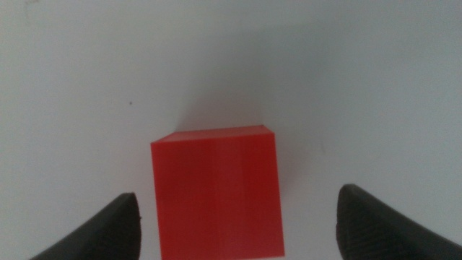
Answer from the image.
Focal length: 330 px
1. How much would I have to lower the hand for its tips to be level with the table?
The tips are 2.4in up.
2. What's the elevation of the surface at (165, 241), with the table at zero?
It's 1.9in up.
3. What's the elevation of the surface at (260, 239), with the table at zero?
It's 1.9in up.
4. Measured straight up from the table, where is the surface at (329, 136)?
It's 0.0in up.
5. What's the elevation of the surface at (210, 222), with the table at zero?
Its height is 1.9in.
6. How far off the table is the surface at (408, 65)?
It's 0.0in up.
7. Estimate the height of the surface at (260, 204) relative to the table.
It's 1.8in up.
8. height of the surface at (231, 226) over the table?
Its height is 1.9in.
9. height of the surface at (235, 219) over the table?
Its height is 1.9in.
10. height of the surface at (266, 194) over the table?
Its height is 1.8in.
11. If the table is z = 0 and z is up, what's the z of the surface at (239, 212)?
Its height is 1.9in.
